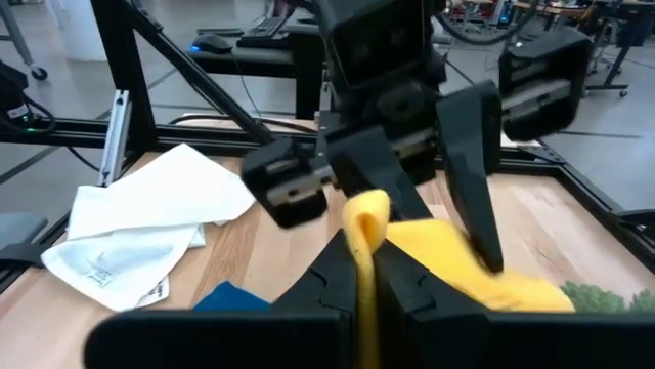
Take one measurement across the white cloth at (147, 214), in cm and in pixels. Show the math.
Physical size ≈ 24.3 cm
Endpoints: (78, 290), (203, 155)
Apparent size = √((203 - 78)² + (290 - 155)²) = 184 px
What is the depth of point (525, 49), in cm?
16.6
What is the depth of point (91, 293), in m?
0.327
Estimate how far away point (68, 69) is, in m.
3.569
